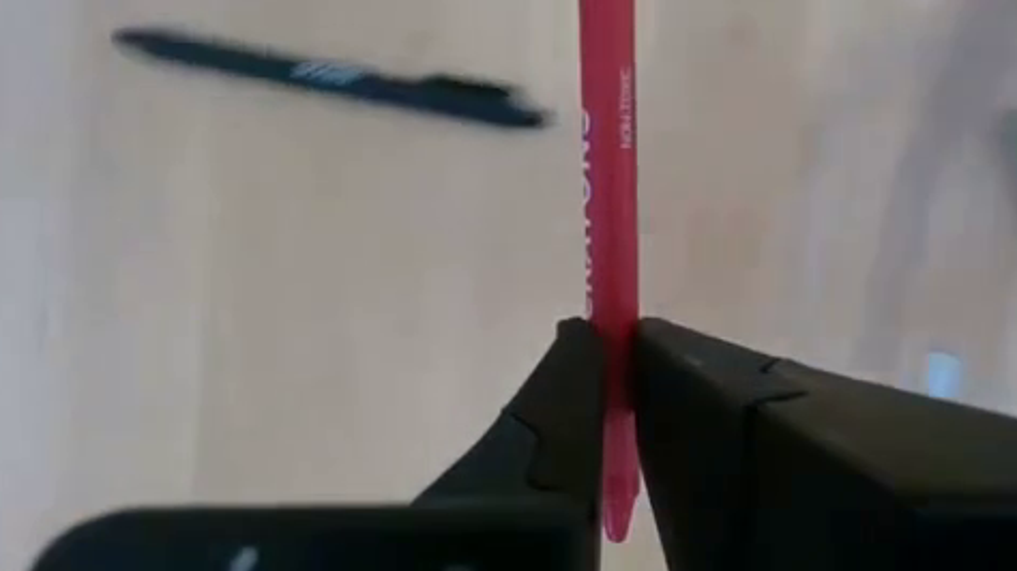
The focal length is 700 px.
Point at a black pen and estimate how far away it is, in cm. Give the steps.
Location: (481, 101)
Edges: (114, 35), (543, 113)
Span in the image = √((543 − 114)² + (113 − 35)²) = 436 px
Physical span ≈ 14.4 cm
Depth = focal length × physical span / span in the image = 700 × 14.4 / 436 = 23.1 cm
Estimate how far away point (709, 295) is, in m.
0.236
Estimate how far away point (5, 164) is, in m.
0.233
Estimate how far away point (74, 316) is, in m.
0.239
